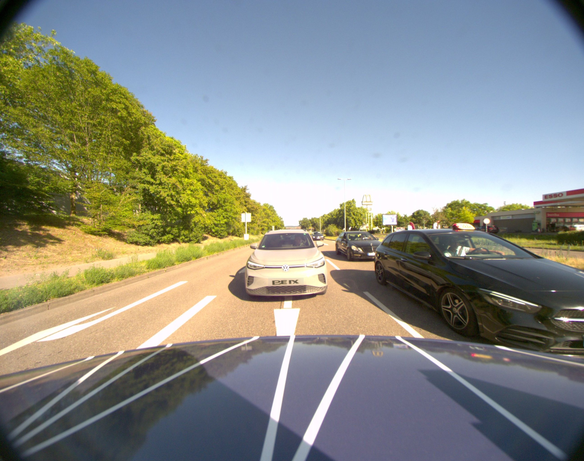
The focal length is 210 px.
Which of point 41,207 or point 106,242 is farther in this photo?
point 106,242

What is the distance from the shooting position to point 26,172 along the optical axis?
9.27 metres

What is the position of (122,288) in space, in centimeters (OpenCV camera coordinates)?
(-538, 176, 647)

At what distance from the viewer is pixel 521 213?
1467 inches

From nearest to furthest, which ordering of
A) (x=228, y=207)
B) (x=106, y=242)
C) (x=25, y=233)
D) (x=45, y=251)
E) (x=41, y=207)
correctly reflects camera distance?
1. (x=45, y=251)
2. (x=25, y=233)
3. (x=41, y=207)
4. (x=106, y=242)
5. (x=228, y=207)

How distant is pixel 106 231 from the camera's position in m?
13.3

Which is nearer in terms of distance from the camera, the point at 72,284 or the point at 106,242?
the point at 72,284

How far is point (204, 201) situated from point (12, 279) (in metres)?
16.1

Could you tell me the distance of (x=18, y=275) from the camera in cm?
727

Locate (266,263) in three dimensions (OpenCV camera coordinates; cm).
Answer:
(-58, 68, 458)

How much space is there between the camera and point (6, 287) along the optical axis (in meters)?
6.00

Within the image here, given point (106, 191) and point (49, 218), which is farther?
point (106, 191)

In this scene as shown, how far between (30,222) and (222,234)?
19.1 m

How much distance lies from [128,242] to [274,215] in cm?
6318

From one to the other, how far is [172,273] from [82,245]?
6943 millimetres

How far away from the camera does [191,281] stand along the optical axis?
7377 millimetres

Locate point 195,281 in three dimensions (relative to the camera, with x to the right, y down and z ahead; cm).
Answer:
(-352, 175, 736)

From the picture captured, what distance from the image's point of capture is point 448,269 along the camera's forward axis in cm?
332

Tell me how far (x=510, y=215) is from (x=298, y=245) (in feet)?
177

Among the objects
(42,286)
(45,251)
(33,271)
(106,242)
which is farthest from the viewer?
(106,242)

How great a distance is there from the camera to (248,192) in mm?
44205

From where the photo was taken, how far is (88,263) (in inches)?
379

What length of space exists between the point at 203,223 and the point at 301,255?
18508 millimetres
